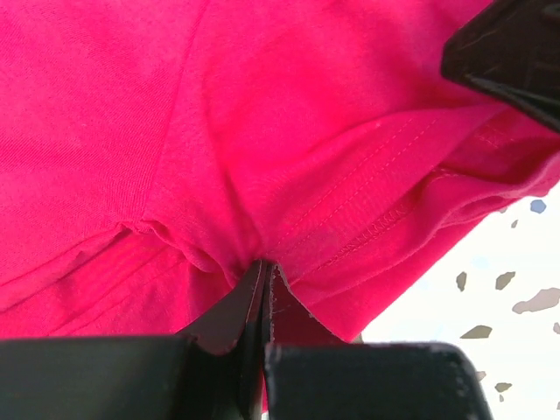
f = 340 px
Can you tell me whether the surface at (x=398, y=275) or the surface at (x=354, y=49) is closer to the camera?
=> The surface at (x=354, y=49).
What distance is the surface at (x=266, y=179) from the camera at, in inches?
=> 5 in.
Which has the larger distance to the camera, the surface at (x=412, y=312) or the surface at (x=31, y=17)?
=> The surface at (x=412, y=312).
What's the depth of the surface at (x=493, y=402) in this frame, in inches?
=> 7 in.
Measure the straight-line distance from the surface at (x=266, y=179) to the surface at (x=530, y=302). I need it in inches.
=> 6 in.
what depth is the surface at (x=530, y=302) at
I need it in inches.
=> 7 in.
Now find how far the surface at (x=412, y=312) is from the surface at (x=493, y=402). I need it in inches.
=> 3 in.
